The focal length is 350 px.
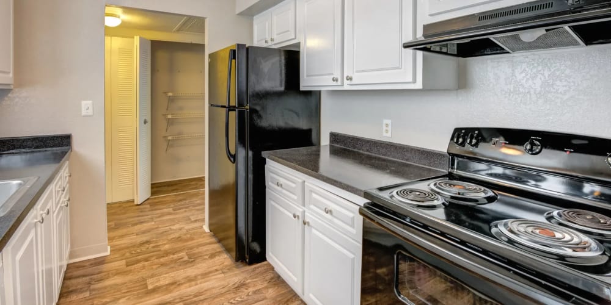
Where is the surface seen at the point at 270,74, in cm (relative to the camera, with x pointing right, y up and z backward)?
(-25, 56, -247)

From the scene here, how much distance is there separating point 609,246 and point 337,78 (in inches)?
58.5

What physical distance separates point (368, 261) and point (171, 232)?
239cm

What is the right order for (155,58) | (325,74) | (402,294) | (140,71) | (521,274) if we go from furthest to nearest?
1. (155,58)
2. (140,71)
3. (325,74)
4. (402,294)
5. (521,274)

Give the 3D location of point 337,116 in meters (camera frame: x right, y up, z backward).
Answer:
(0.24, 0.27, -2.55)

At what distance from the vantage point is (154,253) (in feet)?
9.07

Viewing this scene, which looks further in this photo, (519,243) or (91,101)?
(91,101)

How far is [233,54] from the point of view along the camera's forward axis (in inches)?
94.6

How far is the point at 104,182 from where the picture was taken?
2697mm

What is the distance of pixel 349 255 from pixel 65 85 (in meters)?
2.33

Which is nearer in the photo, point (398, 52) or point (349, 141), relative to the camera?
point (398, 52)

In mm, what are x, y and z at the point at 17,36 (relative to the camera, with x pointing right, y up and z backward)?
(-1922, 772, -2305)

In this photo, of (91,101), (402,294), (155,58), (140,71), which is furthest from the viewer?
(155,58)

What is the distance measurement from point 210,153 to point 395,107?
66.4 inches

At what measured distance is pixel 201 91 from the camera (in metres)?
5.26

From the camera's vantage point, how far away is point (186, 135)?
522 centimetres

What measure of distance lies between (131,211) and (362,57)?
314 cm

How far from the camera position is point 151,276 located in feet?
7.90

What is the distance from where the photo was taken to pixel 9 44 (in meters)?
2.02

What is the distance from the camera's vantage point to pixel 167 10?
9.29 ft

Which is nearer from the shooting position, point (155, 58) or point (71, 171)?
point (71, 171)

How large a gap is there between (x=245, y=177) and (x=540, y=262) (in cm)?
195

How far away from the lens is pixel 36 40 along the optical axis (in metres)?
2.36
